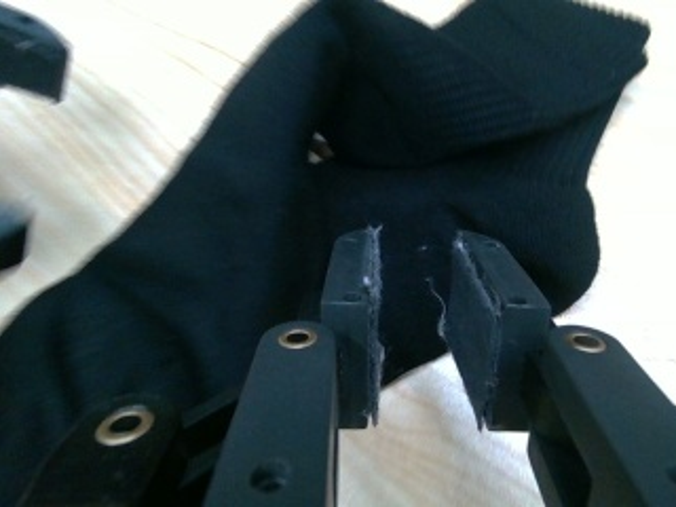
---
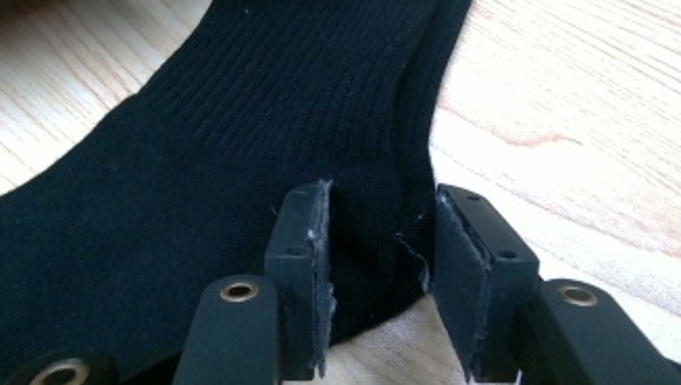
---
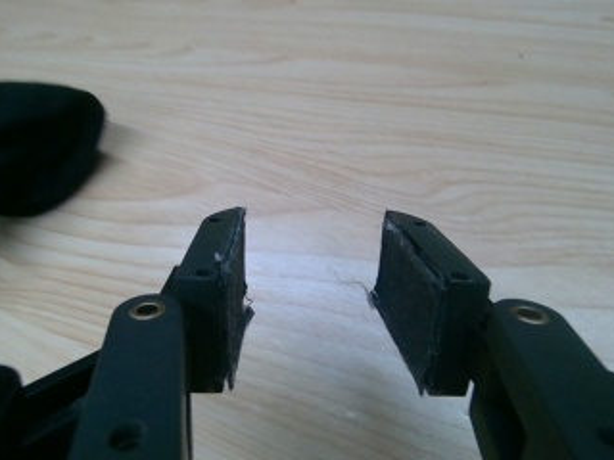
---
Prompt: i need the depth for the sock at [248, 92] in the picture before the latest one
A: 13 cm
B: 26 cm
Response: A

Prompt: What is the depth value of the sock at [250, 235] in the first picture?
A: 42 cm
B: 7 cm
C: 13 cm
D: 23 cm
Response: C

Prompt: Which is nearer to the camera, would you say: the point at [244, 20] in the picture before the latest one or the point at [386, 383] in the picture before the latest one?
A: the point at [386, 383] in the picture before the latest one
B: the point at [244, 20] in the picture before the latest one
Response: A

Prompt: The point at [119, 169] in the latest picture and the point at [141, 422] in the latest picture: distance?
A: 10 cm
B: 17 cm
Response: B

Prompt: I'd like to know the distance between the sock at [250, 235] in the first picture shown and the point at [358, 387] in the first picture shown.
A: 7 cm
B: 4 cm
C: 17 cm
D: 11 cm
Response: A

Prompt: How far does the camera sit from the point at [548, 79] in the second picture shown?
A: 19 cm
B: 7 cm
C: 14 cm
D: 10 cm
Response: C

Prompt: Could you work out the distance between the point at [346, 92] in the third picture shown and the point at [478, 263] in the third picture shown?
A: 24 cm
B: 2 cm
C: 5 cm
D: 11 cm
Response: D

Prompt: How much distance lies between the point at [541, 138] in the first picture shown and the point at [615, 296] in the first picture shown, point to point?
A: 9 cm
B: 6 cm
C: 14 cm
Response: B

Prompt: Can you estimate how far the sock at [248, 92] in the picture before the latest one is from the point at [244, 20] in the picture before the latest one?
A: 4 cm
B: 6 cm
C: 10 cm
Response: A

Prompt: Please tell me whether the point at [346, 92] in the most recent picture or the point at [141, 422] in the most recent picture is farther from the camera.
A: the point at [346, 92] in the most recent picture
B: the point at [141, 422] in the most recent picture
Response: A

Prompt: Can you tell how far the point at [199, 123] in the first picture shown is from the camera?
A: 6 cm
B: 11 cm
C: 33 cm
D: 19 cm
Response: D

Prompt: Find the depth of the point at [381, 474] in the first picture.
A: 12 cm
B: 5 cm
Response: A

